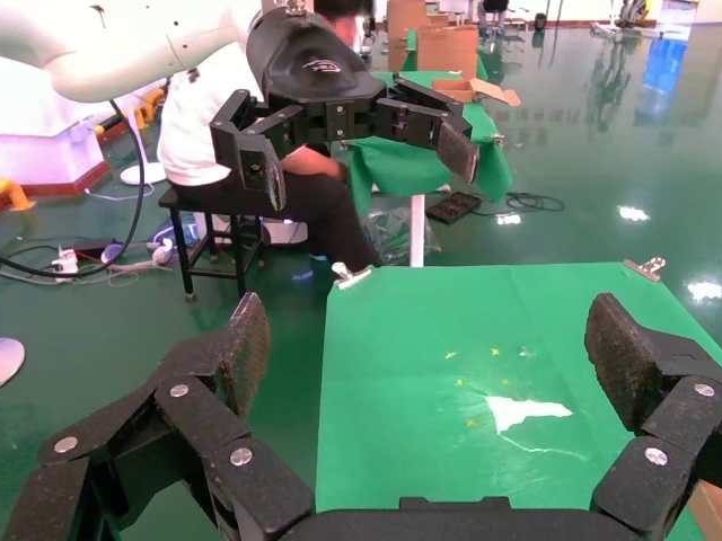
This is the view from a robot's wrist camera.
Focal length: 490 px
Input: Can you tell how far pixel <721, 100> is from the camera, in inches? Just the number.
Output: 147.5
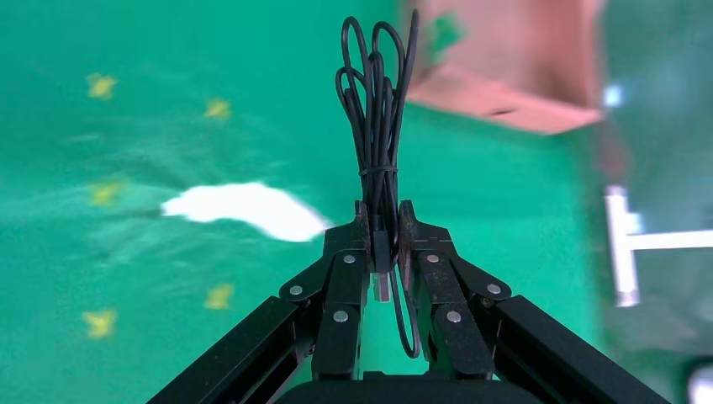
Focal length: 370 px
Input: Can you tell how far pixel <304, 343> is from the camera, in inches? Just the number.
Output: 3.8
